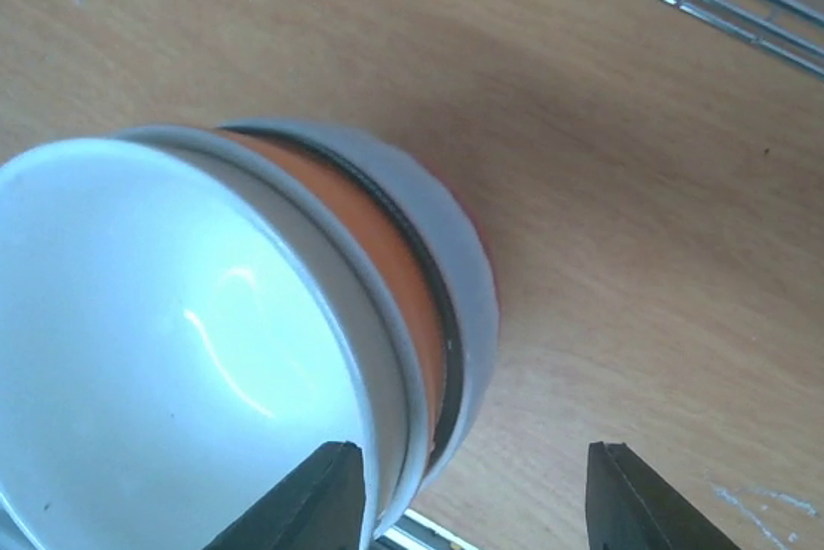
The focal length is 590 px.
- How far to go forward till I'm level with the plain white bowl located at [194, 339] (cm)?
= 8.1
- Operator question: is the plain white bowl located at [194, 339] on the right of the gripper?
= Nope
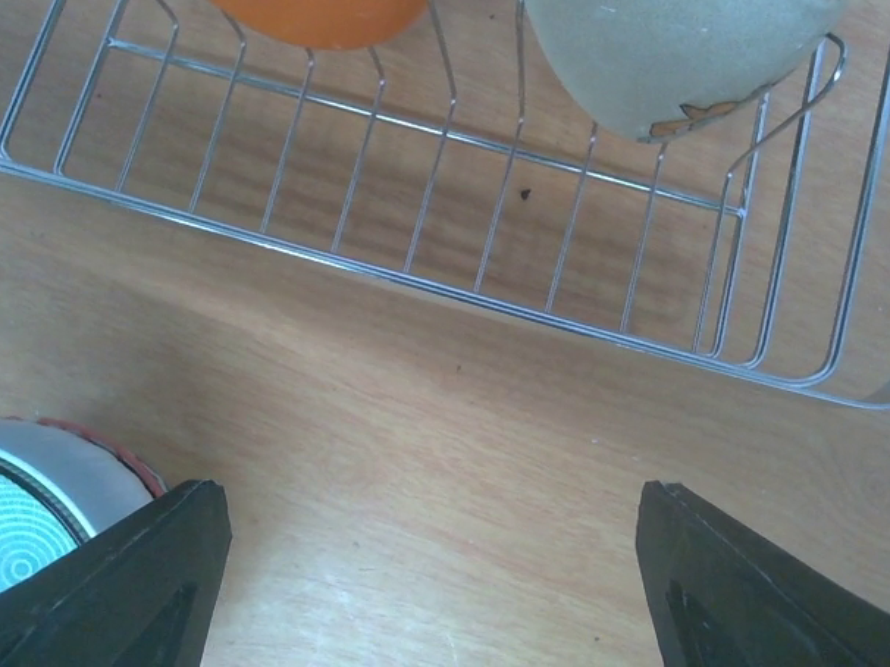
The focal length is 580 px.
- How far to go forward till I'm level with the orange bowl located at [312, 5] (cm)?
= 14.0
- Operator question: is the dish rack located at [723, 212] on the right of the gripper?
= Yep
